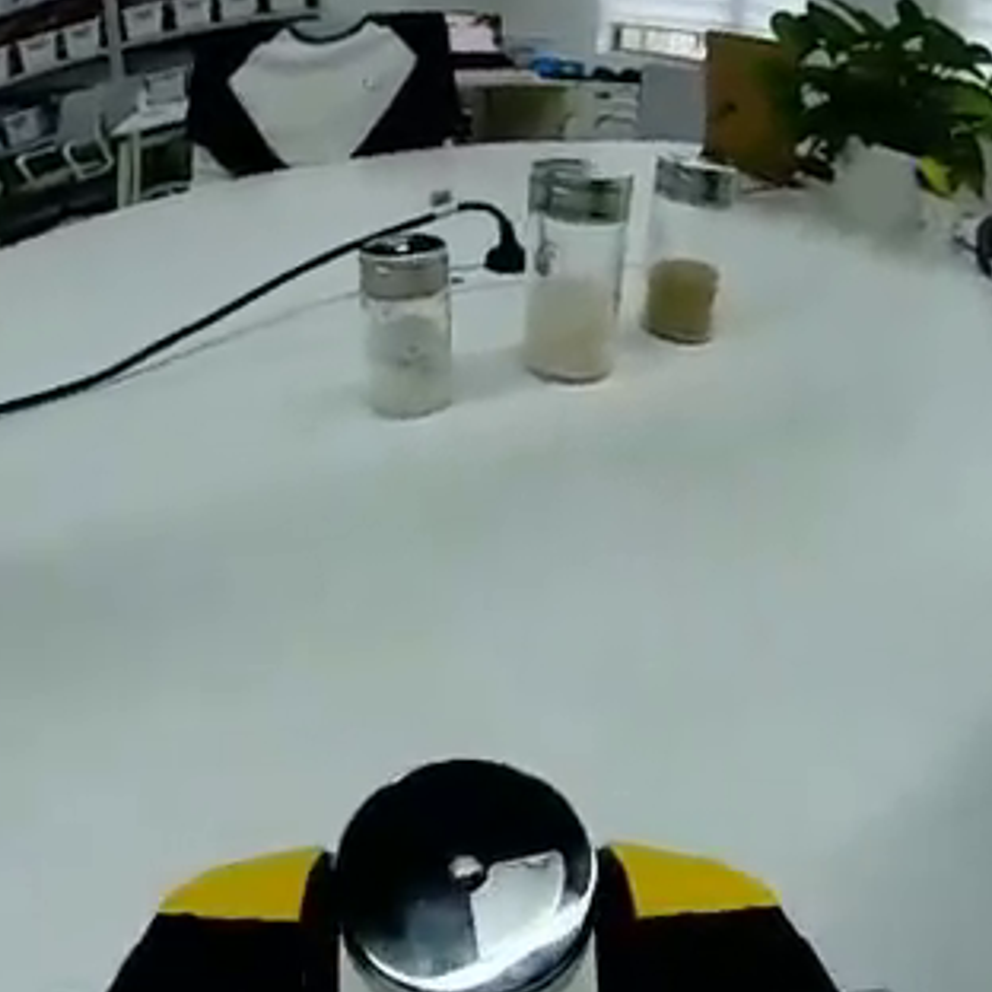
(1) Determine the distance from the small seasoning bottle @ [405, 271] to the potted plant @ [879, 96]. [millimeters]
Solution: Approximately 805 mm
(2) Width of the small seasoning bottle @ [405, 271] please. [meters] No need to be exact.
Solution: Approximately 0.04 m
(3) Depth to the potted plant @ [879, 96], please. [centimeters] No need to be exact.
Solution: Approximately 60 cm
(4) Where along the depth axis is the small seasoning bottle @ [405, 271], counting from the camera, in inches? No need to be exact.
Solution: Approximately 11 in
